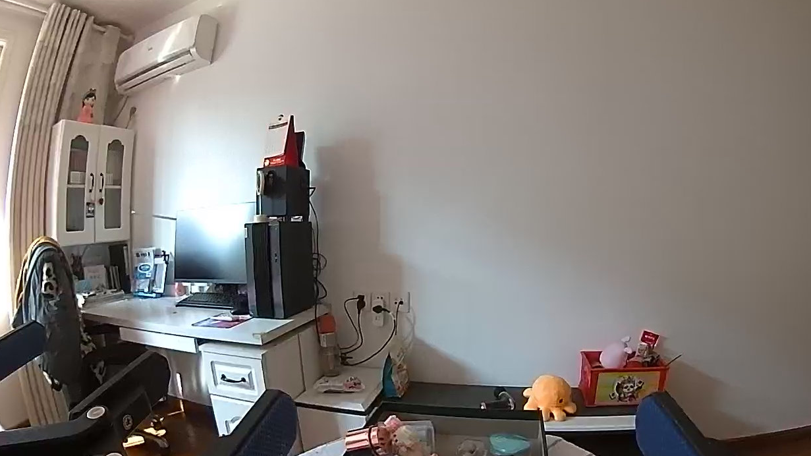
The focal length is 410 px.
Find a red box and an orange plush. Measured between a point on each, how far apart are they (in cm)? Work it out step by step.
Red box: pixel (626, 385), depth ≈ 142.9 cm
Orange plush: pixel (549, 394), depth ≈ 138.2 cm
Difference across the image ≈ 31.8 cm
Depth difference = 142.9 - 138.2 = 4.7 cm
Total distance = sqrt(difference across the image^2 + depth difference^2) = sqrt(31.8^2 + 4.7^2) = 32.1 cm
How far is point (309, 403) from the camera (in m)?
1.391
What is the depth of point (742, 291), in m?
1.539
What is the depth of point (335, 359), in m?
1.661
